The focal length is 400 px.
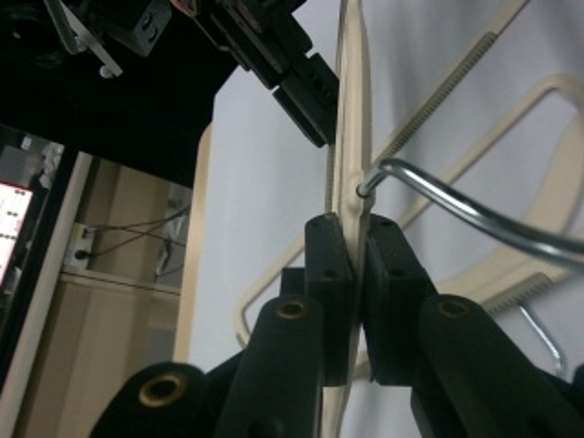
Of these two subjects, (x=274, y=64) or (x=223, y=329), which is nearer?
(x=274, y=64)

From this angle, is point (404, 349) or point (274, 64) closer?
point (404, 349)

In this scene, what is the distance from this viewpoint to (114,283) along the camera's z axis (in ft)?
5.43

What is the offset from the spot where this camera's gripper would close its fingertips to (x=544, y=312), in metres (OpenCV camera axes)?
(0.087, 0.031, 0.043)

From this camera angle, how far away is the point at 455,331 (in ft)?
0.21

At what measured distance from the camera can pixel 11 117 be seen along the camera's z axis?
1186mm

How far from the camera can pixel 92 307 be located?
5.203ft

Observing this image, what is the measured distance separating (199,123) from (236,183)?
107.1cm

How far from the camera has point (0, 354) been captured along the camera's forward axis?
106.4 centimetres

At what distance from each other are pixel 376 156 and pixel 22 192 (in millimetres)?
2026

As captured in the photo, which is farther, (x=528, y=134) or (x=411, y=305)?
(x=528, y=134)

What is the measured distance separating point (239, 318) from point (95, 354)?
144.3cm

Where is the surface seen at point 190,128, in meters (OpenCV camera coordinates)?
(-0.355, -0.318, 1.421)

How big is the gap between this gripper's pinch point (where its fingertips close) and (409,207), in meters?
0.13

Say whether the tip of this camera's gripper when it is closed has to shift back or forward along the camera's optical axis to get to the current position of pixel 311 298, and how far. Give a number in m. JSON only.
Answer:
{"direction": "back", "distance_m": 0.033}

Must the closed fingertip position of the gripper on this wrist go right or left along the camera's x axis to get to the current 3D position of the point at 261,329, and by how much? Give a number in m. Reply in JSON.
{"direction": "left", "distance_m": 0.022}

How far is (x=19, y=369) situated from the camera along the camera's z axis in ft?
4.42

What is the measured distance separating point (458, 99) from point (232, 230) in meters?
0.27

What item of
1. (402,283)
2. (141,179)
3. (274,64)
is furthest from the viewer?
(141,179)

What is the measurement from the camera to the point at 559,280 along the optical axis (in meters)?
0.15

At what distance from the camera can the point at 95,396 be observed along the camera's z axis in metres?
1.49

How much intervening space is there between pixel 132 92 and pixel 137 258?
745mm

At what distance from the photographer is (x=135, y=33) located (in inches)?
7.36

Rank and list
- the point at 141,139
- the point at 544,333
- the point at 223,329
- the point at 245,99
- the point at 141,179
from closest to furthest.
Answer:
the point at 544,333 → the point at 223,329 → the point at 245,99 → the point at 141,139 → the point at 141,179

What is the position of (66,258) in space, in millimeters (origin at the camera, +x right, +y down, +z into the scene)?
(-866, 152, 1574)

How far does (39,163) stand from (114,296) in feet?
2.87

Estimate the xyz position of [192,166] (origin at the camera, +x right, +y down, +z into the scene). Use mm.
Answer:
(-373, -196, 1523)
